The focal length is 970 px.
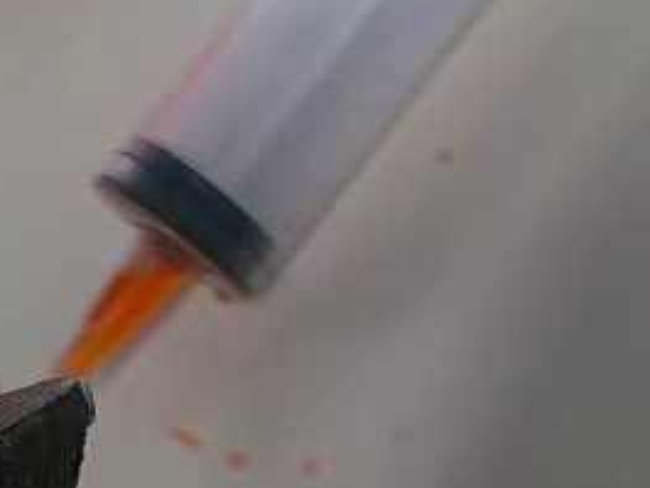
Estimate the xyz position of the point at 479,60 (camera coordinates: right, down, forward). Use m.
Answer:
(0.032, -0.038, 0.207)

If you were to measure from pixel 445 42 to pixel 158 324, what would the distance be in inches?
3.34

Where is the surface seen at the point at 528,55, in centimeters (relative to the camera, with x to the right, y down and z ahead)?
(4.2, -3.8, 20.5)

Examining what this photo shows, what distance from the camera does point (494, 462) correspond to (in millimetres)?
170

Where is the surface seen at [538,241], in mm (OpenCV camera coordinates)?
(41, 0, 187)

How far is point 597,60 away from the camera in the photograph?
20.1cm

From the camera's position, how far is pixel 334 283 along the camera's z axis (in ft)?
0.64

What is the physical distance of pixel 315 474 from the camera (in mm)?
177

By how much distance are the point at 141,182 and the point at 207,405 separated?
45 millimetres

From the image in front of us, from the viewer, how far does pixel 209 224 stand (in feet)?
0.63

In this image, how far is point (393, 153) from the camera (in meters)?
0.20

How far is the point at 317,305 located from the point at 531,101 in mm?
60

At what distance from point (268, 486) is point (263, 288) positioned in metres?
0.04

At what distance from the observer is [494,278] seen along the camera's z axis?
0.19m

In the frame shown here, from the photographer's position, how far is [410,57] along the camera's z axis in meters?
0.21

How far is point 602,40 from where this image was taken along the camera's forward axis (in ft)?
0.67

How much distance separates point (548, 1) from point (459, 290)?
0.07 meters
